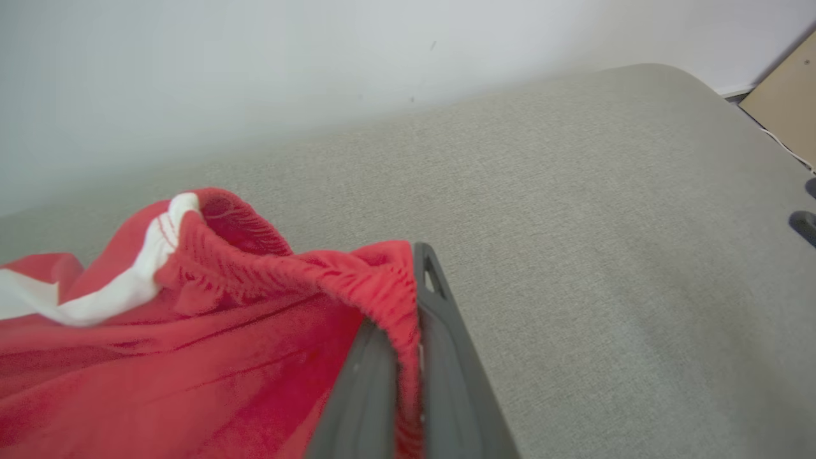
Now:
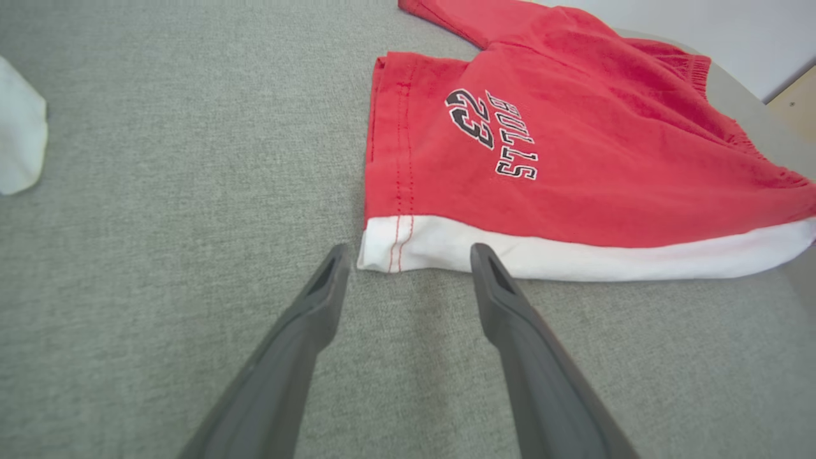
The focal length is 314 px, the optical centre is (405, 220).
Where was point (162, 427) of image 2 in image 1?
out of view
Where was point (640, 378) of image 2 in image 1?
out of view
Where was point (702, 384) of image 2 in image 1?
out of view
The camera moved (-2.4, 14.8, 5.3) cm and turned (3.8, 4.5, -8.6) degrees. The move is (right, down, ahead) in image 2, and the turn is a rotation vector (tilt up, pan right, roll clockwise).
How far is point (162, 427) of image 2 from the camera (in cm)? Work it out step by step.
Same point in image 1: out of view, so can't triangulate
Depth by eye ≈ 8.7 cm
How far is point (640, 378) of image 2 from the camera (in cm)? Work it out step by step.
Same point in image 1: out of view, so can't triangulate
Depth by eye ≈ 13.3 cm
